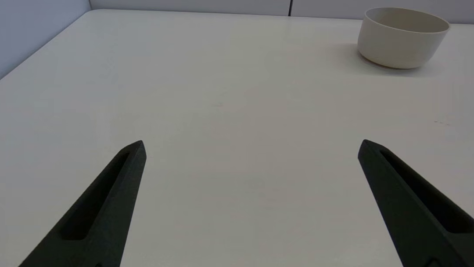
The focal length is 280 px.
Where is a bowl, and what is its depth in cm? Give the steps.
Pixel: (401, 37)
Opposite edges: (360, 30), (438, 46)
Span in pixels = sqrt((438 - 360)**2 + (46 - 30)**2) = 80 px
Actual span ~ 10.5 cm
Distance from the camera = focal length * actual span / span in pixels = 280 * 10.5 / 80 = 36.8 cm
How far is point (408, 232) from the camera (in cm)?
8.6
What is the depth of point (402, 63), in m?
0.395
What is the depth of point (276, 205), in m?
0.221
